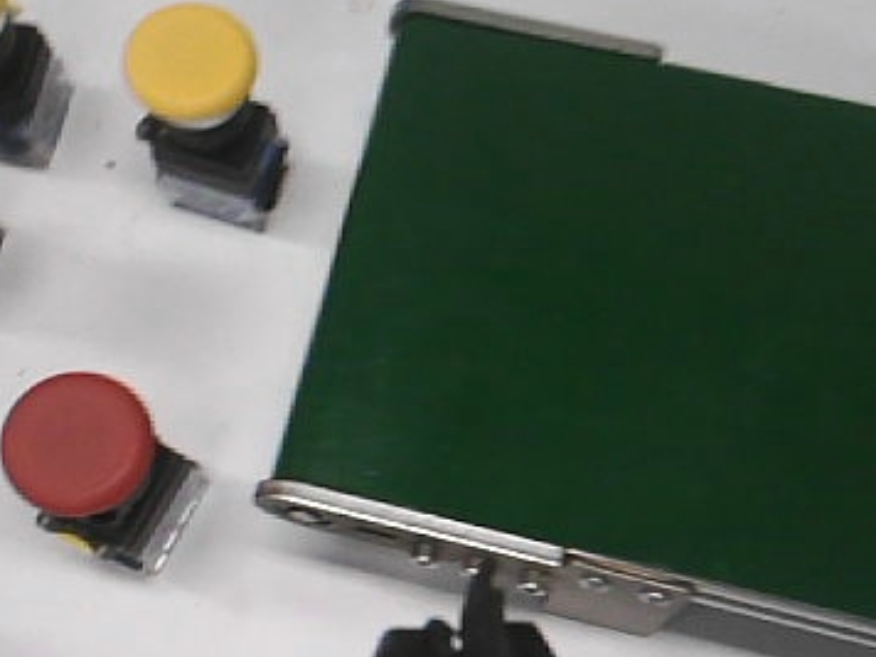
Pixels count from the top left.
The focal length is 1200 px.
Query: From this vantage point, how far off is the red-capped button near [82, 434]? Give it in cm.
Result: 30.5
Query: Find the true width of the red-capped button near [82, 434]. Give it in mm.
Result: 37
